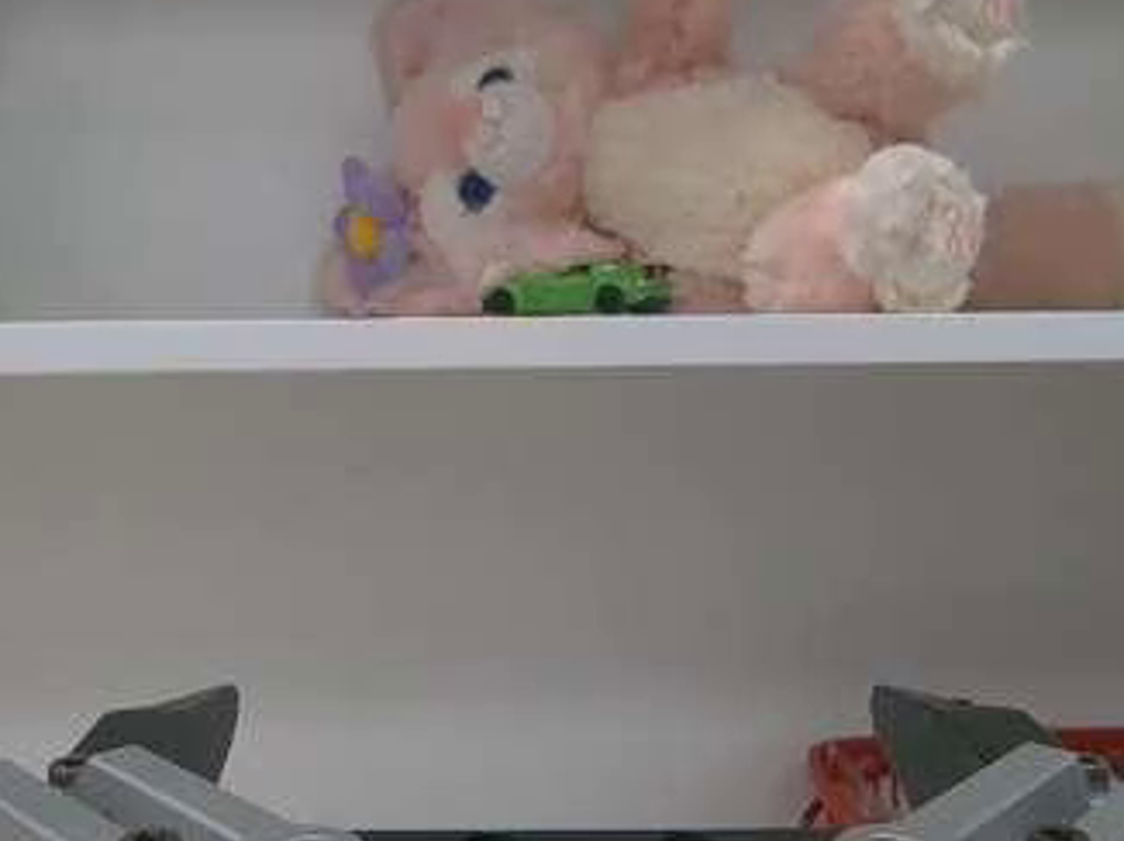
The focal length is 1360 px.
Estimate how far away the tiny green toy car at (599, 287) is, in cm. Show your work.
Actual size ≈ 7.4 cm
Endpoints: (494, 287), (670, 287)
Size in pixels = 670 - 494 = 176 px
Distance = focal length × actual size / size in pixels = 1360 × 7.4 / 176 = 57.2 cm
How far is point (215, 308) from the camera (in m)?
0.714
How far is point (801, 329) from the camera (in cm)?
49.2
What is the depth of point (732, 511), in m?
0.740
